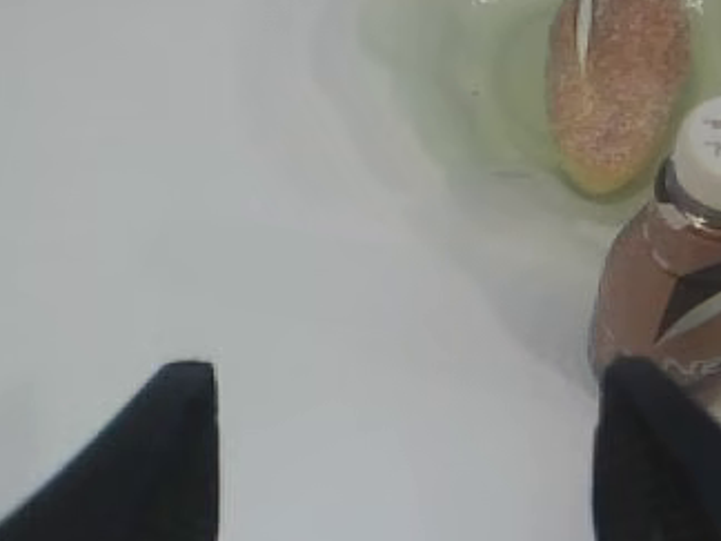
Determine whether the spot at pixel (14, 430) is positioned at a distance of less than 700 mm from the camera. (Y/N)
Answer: Y.
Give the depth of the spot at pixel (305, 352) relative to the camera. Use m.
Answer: 0.469 m.
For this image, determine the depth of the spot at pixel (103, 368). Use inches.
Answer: 18.7 in.
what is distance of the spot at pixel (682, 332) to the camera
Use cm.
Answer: 37.0 cm.
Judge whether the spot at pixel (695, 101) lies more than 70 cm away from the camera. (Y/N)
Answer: N.
